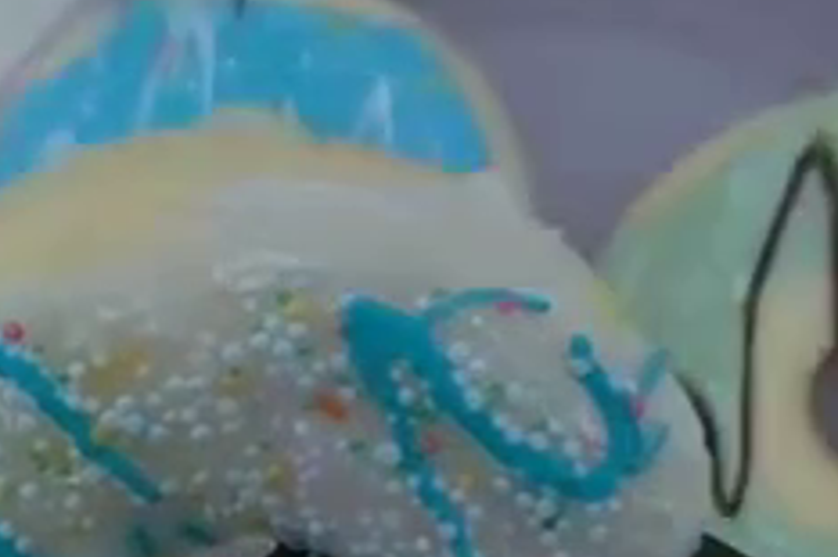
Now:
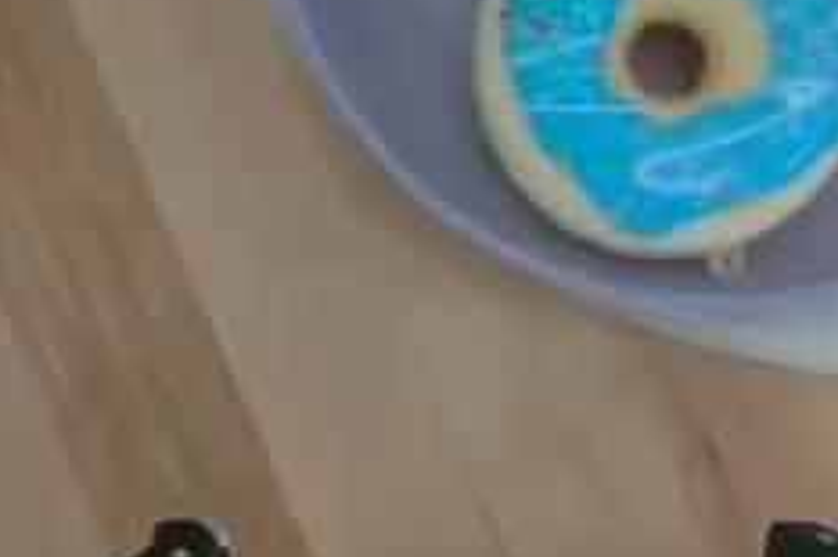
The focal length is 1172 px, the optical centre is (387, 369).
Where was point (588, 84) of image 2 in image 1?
out of view
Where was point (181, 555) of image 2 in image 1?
on the gripper
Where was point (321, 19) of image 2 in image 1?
out of view
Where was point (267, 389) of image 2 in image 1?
out of view
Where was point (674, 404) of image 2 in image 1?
out of view
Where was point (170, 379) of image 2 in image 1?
out of view
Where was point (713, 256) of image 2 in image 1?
out of view
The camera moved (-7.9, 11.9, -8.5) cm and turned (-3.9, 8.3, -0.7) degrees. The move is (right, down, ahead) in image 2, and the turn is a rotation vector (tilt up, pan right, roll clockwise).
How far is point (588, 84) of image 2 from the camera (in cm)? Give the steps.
Same point in image 1: out of view, so can't triangulate
Depth ≈ 24.1 cm
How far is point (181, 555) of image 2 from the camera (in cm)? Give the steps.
Same point in image 1: it moves with the camera, so can't triangulate
Depth ≈ 10.0 cm
